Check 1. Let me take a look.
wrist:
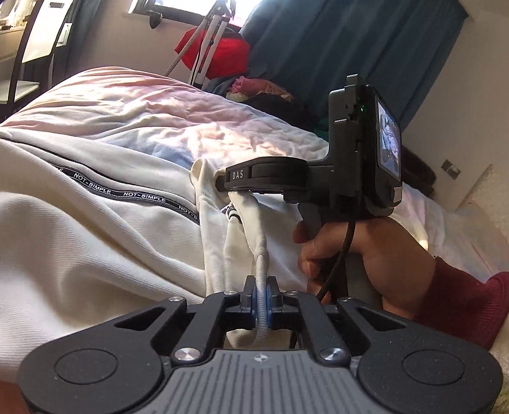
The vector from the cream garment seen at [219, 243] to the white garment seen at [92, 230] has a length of 3.6 inches.
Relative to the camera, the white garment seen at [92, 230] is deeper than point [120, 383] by 4.1 inches.
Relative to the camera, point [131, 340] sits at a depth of 2.3 inches.
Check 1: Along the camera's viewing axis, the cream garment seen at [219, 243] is 6.9 inches out.
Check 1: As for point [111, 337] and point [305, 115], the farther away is point [305, 115].
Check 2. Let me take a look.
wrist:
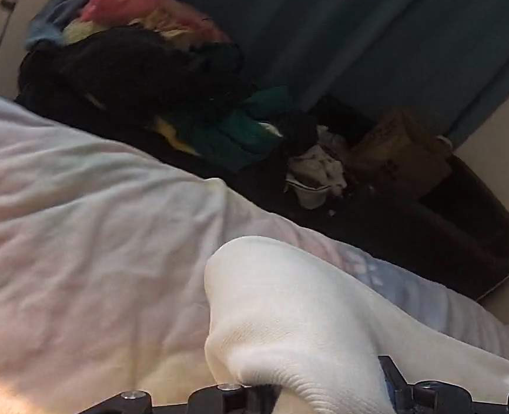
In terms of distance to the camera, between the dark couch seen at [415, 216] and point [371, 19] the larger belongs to point [371, 19].
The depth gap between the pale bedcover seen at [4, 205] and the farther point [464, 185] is 45.2 inches.
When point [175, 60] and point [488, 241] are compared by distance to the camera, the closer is point [175, 60].
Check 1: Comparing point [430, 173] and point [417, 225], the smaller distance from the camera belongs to point [417, 225].
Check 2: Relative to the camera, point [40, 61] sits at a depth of 37.7 inches.
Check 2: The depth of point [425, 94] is 64.1 inches.
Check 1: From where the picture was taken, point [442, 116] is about 60.1 inches away.
